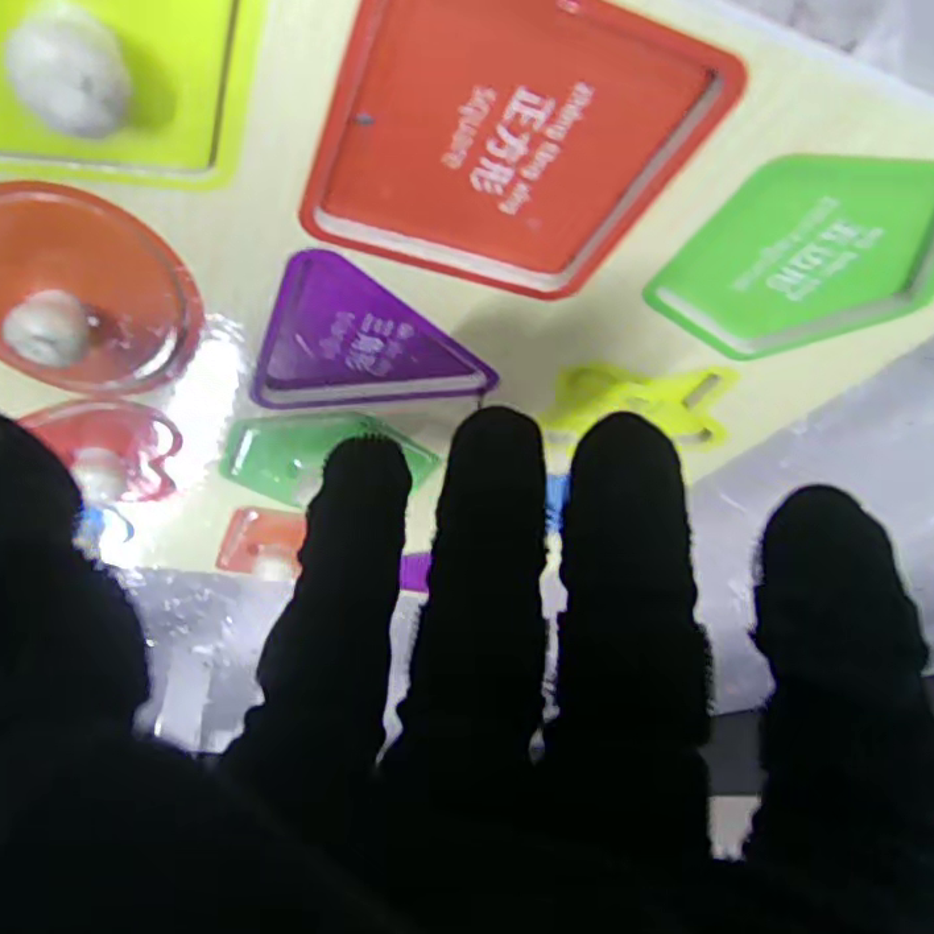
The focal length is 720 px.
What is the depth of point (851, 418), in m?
0.178
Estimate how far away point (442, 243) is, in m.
0.118
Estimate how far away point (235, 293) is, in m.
0.129
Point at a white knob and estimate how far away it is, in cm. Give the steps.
Pixel: (49, 327)
Endpoints: (38, 363), (56, 291)
Apparent span = √((56 − 38)² + (363 − 291)²) = 74 px
Actual span ≈ 1.3 cm
Distance = focal length × actual span / apparent span = 720 × 1.3 / 74 = 12.6 cm
